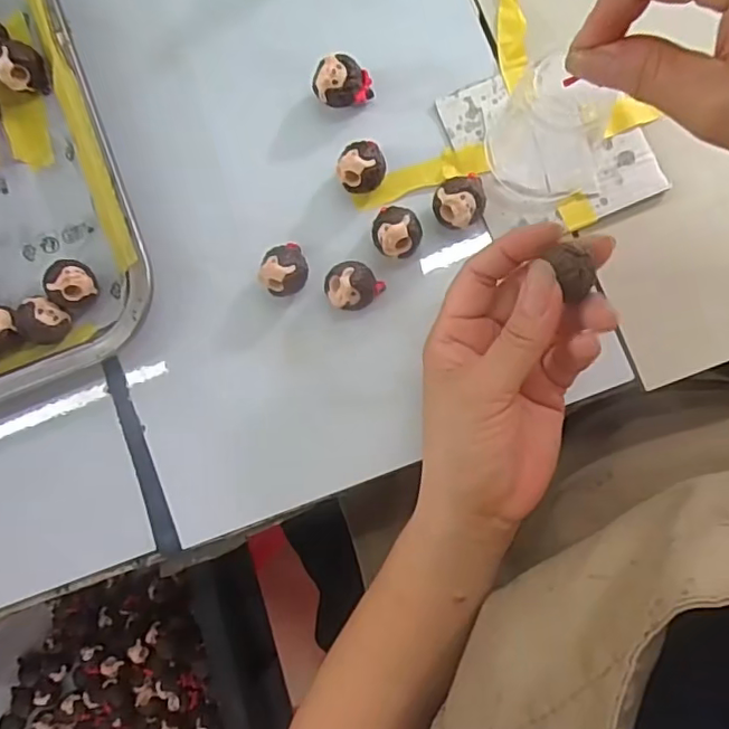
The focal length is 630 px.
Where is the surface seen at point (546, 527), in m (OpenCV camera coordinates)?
(0.090, 0.081, 0.313)

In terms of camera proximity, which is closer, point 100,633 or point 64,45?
point 64,45

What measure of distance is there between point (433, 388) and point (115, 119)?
0.223 metres

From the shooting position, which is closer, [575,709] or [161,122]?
[575,709]

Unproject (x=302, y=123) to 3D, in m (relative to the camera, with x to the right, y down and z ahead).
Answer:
(-0.034, -0.131, 0.342)

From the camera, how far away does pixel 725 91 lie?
0.679ft

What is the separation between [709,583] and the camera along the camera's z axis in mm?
181

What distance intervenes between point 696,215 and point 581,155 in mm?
66

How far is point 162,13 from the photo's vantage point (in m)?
0.348

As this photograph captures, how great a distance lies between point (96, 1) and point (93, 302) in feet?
0.541

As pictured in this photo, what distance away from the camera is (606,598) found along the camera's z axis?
0.240 m

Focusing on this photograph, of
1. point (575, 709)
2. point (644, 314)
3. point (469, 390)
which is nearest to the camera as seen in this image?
point (575, 709)

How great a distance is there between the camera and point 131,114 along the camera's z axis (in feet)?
1.102

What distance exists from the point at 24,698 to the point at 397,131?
65.3 cm

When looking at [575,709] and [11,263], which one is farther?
[11,263]

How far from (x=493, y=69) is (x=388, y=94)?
2.22 inches

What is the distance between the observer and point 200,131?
34.0 cm

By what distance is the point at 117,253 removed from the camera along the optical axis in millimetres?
331

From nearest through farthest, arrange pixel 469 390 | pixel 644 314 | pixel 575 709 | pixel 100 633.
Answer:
pixel 575 709, pixel 469 390, pixel 644 314, pixel 100 633

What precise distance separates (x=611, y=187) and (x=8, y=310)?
322 mm

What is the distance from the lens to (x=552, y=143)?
0.321 meters

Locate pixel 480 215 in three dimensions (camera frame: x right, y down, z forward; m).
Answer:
(0.059, -0.076, 0.319)

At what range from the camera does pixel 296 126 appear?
342 mm
